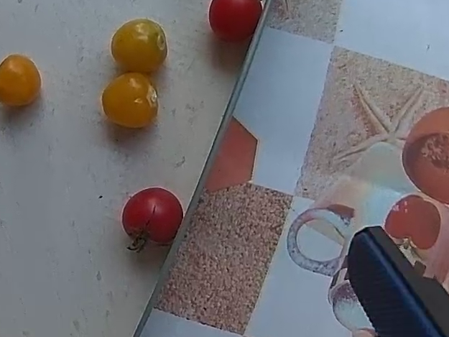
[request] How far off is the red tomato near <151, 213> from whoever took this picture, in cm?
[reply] About 16.0 centimeters.
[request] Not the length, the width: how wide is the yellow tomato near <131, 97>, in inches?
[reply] Somewhere near 0.9 inches.
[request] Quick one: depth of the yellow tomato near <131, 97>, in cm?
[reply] 16.7 centimeters, roughly.
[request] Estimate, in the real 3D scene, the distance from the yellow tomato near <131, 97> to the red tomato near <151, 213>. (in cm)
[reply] Straight line: 4.4 centimeters.
